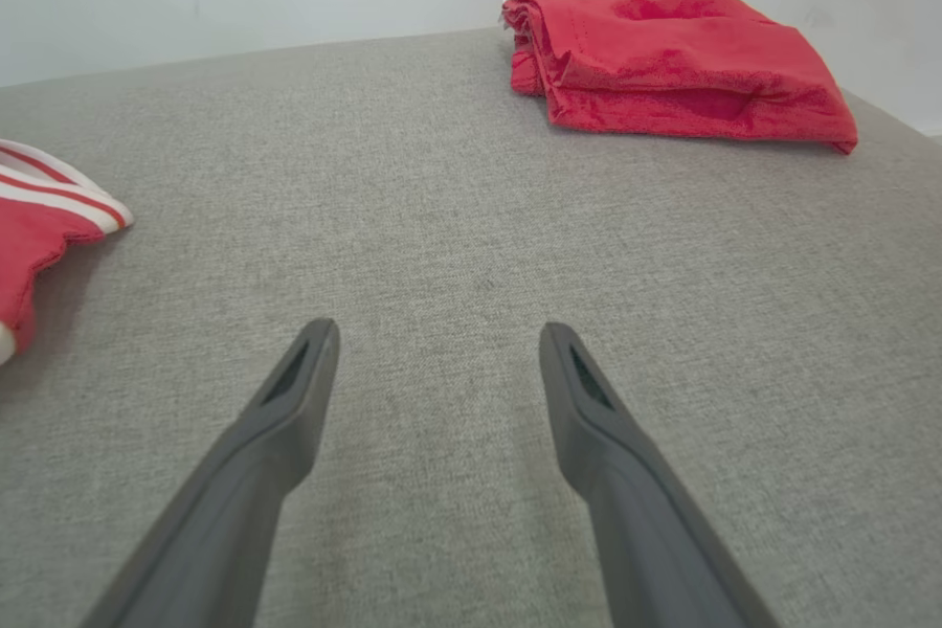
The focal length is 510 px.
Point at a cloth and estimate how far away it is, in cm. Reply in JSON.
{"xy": [652, 60], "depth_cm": 22.1}
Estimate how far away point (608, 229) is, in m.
0.192
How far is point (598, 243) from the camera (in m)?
0.187
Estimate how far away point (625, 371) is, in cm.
15.2
